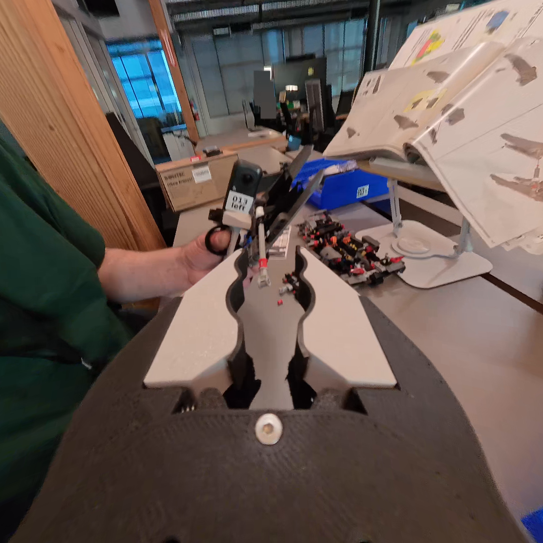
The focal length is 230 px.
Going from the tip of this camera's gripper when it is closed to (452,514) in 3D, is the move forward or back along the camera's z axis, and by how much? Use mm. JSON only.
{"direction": "back", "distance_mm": 114}

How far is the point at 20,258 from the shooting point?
262 millimetres

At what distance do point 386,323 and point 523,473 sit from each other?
27.9cm

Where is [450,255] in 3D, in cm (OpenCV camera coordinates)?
(34.9, -3.1, 44.5)

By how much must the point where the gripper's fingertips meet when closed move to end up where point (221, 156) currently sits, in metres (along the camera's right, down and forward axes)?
(-0.180, -0.394, 0.660)

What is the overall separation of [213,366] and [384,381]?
1.90 inches

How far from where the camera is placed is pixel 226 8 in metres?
4.59

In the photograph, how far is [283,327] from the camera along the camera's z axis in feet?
1.21

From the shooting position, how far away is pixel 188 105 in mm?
4197

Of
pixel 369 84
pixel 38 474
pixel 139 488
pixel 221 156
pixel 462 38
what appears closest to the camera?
pixel 139 488

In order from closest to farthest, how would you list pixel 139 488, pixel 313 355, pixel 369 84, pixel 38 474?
pixel 139 488 < pixel 313 355 < pixel 38 474 < pixel 369 84

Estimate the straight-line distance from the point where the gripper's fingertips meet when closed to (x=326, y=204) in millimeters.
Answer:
581

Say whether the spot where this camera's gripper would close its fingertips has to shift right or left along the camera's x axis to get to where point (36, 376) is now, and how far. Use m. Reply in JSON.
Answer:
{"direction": "left", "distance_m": 0.270}

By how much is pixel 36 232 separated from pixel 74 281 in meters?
0.07

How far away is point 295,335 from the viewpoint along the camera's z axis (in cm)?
35.5

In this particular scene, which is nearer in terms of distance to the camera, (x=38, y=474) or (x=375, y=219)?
(x=38, y=474)

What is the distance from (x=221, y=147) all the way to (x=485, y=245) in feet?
6.30

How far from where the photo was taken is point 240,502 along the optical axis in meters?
0.04

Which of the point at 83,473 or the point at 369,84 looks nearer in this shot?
the point at 83,473

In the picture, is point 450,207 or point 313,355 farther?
point 450,207

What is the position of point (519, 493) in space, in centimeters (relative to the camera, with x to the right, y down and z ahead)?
(21.4, 19.2, 19.7)

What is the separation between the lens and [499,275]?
0.40 metres

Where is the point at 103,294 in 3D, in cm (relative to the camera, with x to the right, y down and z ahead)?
(-27.7, 3.7, 37.4)

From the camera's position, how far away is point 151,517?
0.125 ft

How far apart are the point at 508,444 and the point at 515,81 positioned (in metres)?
0.42

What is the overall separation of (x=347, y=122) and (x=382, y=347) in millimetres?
614

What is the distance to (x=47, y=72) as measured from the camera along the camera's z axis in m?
0.53
